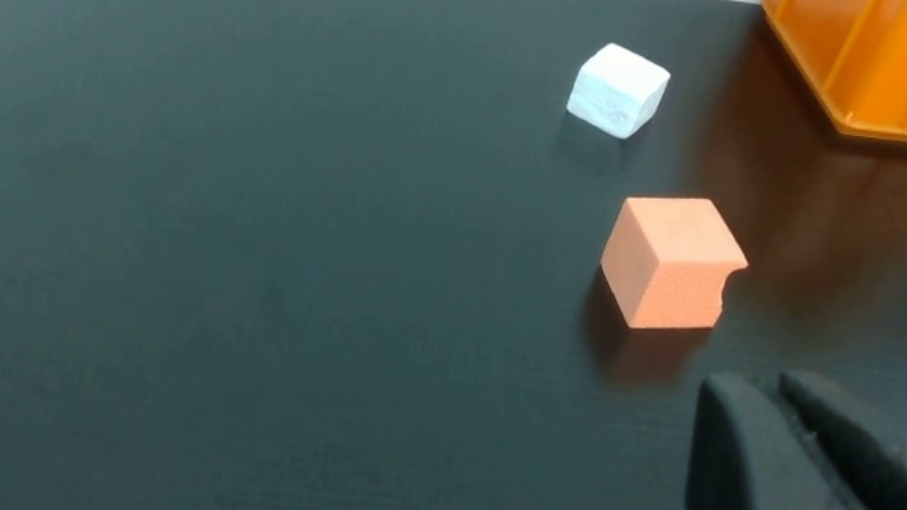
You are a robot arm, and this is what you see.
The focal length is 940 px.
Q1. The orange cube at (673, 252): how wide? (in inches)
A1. 2.2 inches

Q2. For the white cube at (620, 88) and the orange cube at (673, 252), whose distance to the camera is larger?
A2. the white cube

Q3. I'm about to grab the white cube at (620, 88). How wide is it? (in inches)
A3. 1.8 inches

